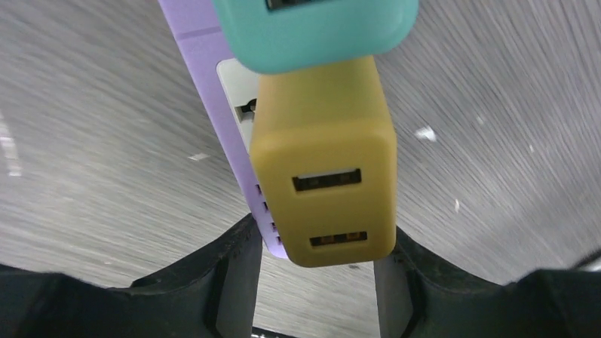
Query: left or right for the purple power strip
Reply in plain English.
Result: My answer: left.
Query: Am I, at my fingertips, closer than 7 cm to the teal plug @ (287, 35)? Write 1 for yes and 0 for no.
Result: 0
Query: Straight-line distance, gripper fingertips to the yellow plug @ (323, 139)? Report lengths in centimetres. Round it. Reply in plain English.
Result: About 9 cm.
